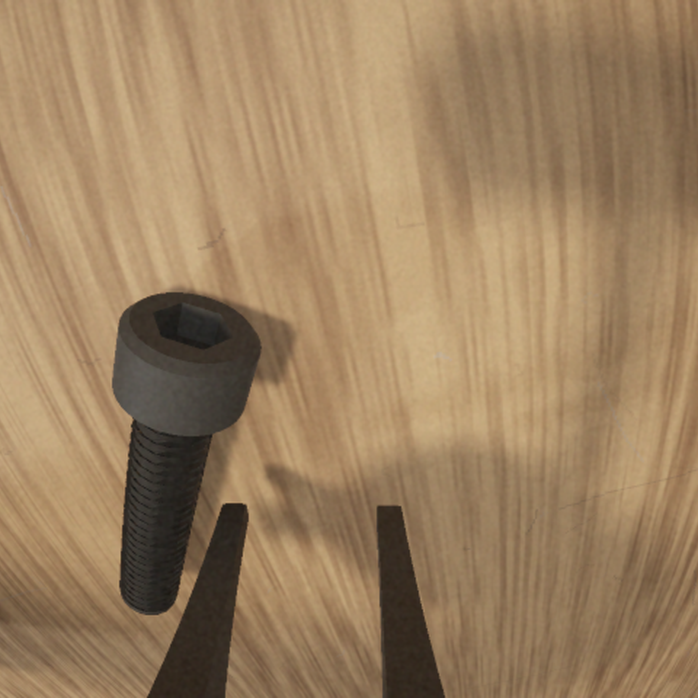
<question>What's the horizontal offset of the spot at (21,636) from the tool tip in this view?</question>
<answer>16 cm to the left</answer>
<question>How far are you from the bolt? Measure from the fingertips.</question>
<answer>5 cm</answer>
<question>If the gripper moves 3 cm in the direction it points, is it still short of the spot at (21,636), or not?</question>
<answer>no</answer>
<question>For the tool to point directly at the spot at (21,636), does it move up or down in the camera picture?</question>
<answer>down</answer>
